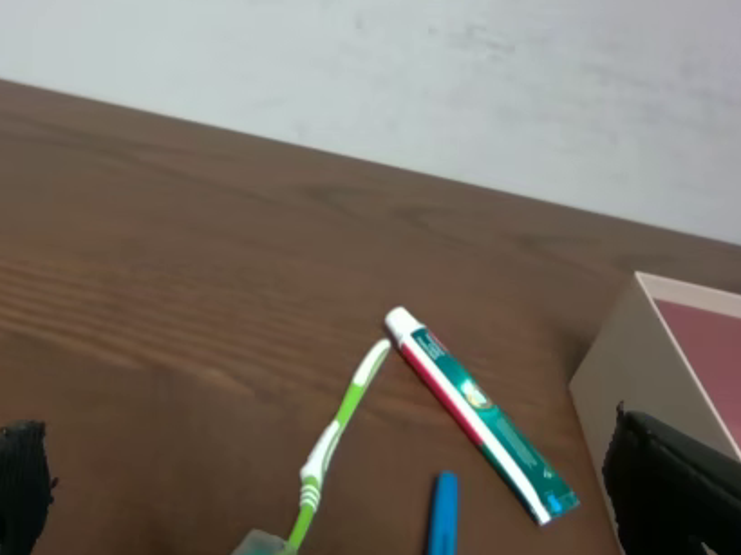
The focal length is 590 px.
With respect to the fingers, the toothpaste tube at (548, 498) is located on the right.
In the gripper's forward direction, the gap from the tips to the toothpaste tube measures 13 centimeters.
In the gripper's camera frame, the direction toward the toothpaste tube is down.
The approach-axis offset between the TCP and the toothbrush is 13 centimeters.
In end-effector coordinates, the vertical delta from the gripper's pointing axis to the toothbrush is 15 centimeters down.
